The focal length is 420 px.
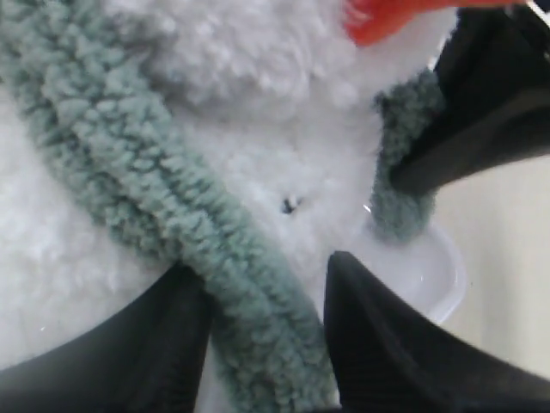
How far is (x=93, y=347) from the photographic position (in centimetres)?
6.6

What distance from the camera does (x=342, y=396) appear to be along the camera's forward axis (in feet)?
0.33

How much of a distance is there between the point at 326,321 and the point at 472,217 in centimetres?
16.6

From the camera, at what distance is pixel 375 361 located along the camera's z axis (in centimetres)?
7.5

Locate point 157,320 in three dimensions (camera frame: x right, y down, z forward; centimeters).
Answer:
(-2.1, 2.4, 7.7)

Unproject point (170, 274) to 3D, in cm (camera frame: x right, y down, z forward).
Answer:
(-2.3, 2.0, 9.7)

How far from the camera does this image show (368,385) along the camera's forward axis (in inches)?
3.12

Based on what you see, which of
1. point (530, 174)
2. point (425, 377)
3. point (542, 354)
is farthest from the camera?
point (530, 174)

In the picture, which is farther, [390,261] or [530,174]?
[530,174]

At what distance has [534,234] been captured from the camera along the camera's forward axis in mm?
249

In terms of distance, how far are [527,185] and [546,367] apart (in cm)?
12.0

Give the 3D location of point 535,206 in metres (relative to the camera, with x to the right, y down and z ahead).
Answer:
(0.162, 0.012, 0.264)

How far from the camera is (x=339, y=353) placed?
0.337ft

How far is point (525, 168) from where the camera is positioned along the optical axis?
0.28 meters

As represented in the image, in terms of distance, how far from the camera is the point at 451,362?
2.56 inches

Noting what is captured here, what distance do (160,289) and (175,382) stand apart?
0.061 ft

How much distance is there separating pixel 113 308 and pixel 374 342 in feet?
0.22

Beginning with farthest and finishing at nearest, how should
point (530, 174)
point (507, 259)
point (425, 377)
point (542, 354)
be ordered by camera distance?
point (530, 174) > point (507, 259) > point (542, 354) > point (425, 377)

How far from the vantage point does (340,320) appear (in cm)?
10.2

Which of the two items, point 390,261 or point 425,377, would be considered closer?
point 425,377

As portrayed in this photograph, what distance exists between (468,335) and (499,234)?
0.236 ft

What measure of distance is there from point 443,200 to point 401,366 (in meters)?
0.20

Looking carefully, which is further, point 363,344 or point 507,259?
point 507,259
